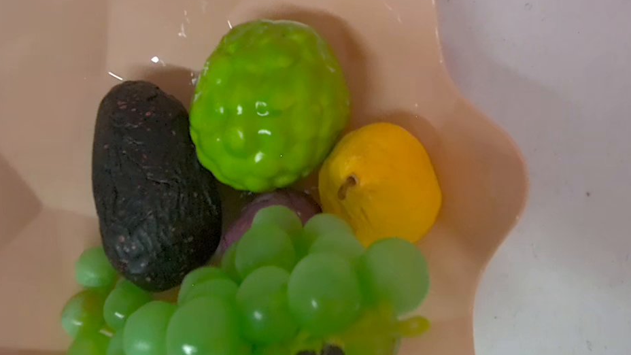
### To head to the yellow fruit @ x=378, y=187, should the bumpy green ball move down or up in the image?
down

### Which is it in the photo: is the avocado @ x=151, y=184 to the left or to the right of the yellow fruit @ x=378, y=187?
left

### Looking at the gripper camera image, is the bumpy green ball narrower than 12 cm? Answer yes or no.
yes

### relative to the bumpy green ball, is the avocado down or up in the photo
down

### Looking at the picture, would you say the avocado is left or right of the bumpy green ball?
left

